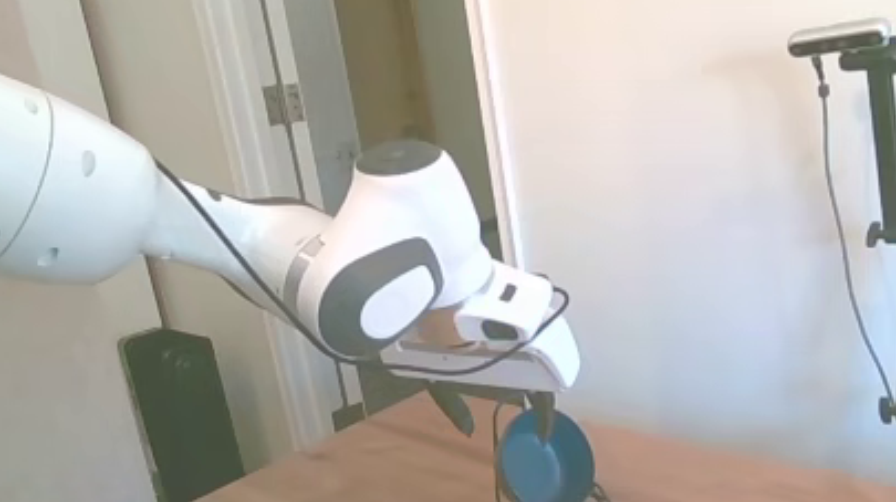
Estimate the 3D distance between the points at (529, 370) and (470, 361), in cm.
6.0
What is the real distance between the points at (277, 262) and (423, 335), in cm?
14.8
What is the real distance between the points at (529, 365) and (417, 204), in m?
0.197
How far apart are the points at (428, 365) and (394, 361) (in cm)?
3.6
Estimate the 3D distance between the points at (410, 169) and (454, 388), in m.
0.286
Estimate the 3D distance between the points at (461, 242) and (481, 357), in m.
0.138
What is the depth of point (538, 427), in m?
0.865
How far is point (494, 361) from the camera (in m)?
0.804
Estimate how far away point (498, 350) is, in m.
0.795
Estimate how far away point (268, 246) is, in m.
0.696
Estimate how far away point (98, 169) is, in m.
0.488
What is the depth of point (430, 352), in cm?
82.6
